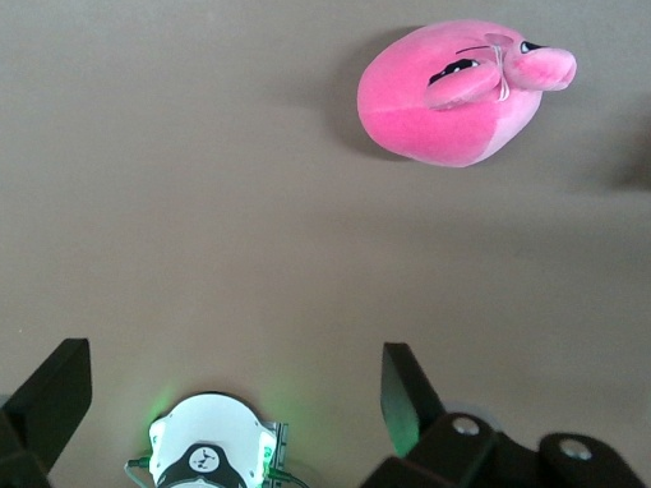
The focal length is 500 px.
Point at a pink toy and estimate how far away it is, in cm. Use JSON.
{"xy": [449, 92], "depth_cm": 39.2}
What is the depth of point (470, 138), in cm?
45.1
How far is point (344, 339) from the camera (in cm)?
65.3
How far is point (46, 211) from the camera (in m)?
0.628
